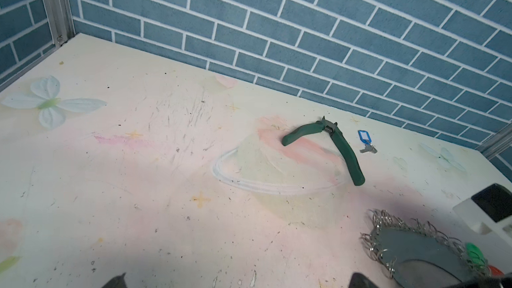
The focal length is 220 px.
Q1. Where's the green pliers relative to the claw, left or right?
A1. right

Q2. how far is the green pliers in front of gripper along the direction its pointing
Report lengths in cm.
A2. roughly 37.7 centimeters

